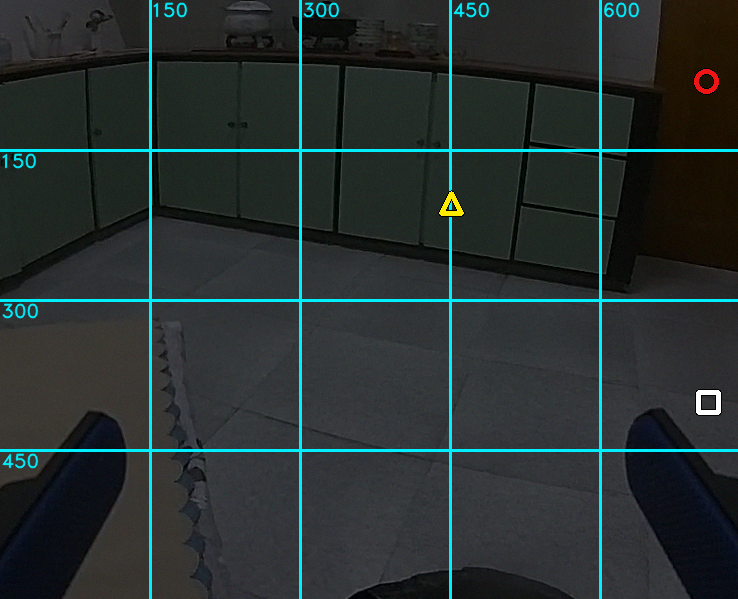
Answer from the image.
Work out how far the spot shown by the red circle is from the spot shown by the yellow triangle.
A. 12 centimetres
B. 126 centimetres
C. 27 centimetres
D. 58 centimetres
B
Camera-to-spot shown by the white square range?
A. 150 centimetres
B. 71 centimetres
A
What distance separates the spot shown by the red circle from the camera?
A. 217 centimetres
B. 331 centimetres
A
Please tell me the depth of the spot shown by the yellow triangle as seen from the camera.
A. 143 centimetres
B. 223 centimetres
B
